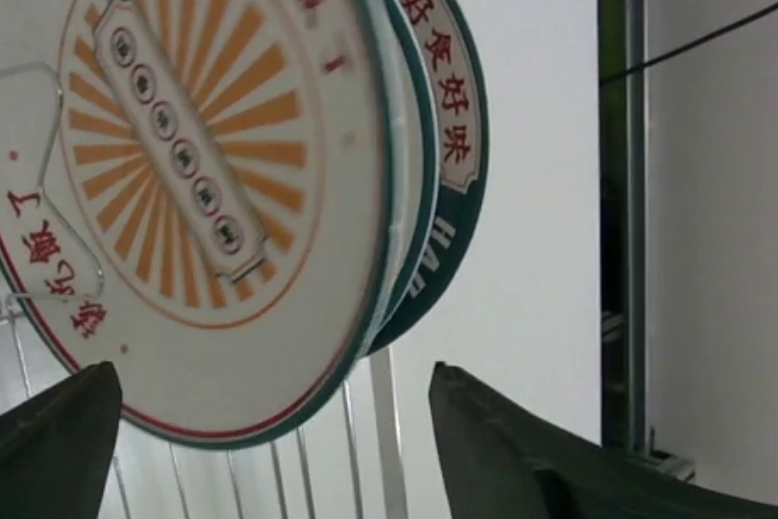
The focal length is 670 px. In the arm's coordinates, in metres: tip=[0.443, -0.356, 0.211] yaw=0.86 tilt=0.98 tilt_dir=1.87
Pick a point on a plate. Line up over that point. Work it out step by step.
Plate: at (211, 22)
Spot straight below the gripper: (134, 339)
Offset right in the picture ≈ 0.003 m
Offset up in the picture ≈ 0.084 m
Picture right, in the arm's axes = (cos(yaw), sin(yaw)) = (cos(0.86), sin(0.86)) = (0.652, 0.758)
Picture up, in the arm's axes = (-sin(yaw), cos(yaw)) = (-0.758, 0.652)
Move = offset right * picture right + offset up * picture up = 0.003 * (0.652, 0.758) + 0.084 * (-0.758, 0.652) = (-0.062, 0.057) m
New position = tip + move = (0.443, -0.356) + (-0.062, 0.057) = (0.381, -0.299) m
Length of the move = sqrt((-0.062)^2 + 0.057^2) = 0.084 m
Already lined up (within 0.02 m)? 0.084 >= 0.02, so no
